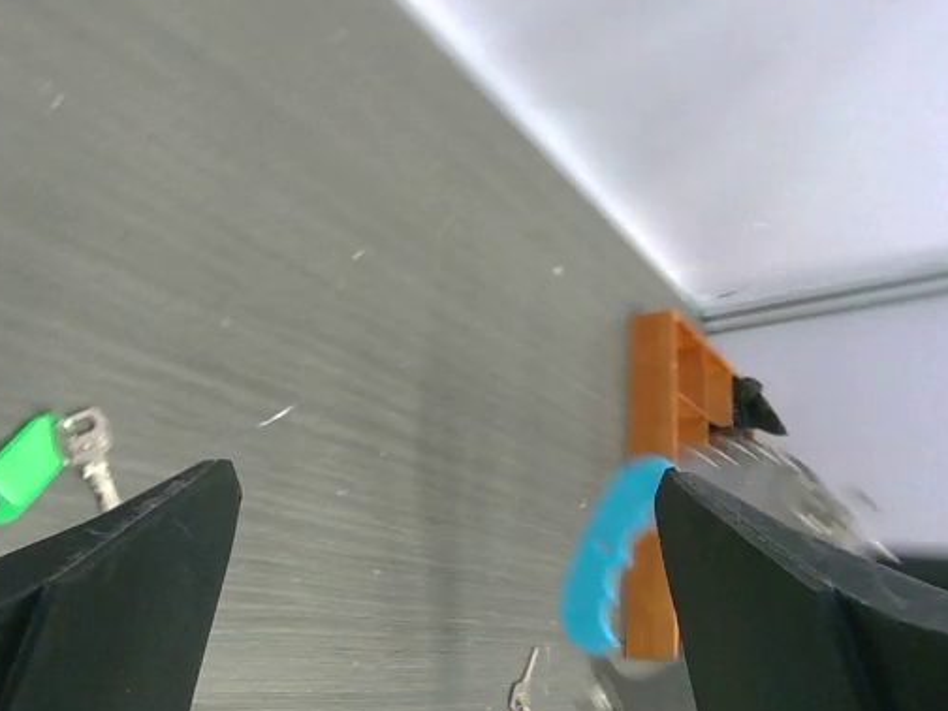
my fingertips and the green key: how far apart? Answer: 9 in
